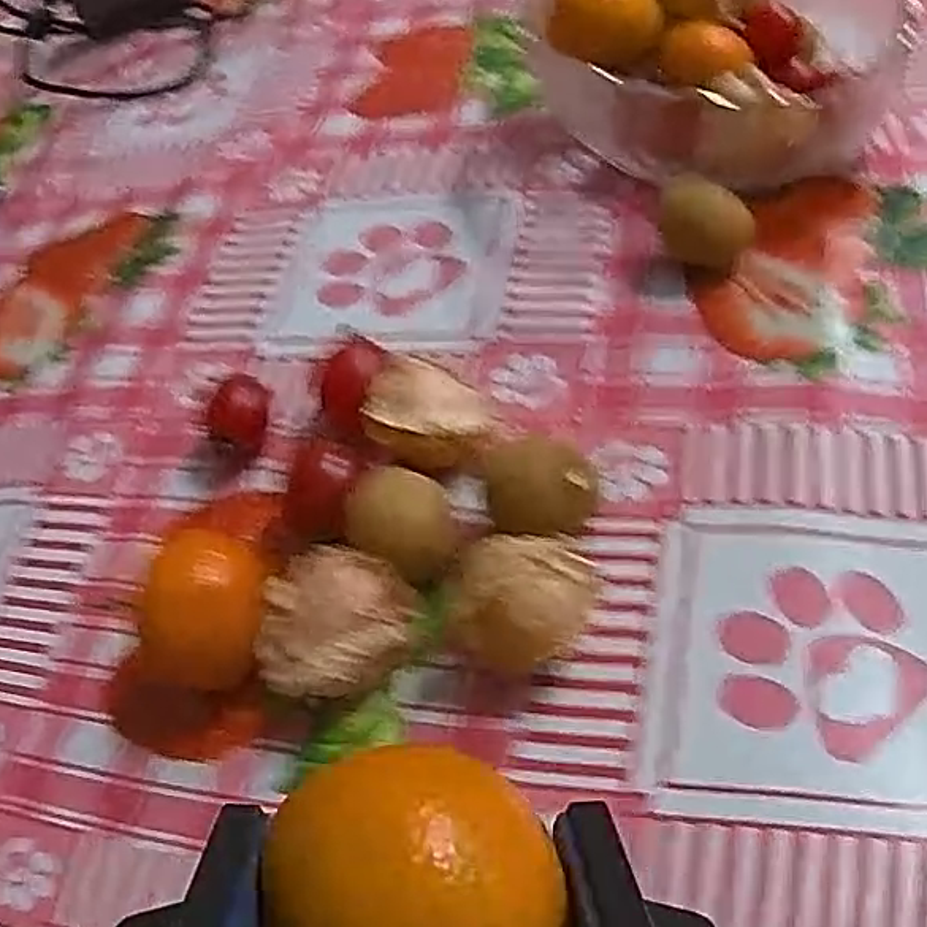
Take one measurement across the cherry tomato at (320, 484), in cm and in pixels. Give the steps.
Actual size ≈ 2.5 cm
Edge pixels: (300, 539), (337, 443)
Size in pixels = √((337 − 300)² + (539 − 443)²) = 103 px
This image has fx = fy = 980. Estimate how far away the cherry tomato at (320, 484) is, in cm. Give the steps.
Distance = focal length × actual size ÷ size in pixels = 980 × 2.5 ÷ 103 = 23.8 cm
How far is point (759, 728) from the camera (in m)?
0.188
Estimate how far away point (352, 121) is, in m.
0.340
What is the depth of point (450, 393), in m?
0.230
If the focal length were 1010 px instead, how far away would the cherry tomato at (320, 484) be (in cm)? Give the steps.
Distance = focal length × actual size ÷ size in pixels = 1010 × 2.5 ÷ 103 = 24.5 cm
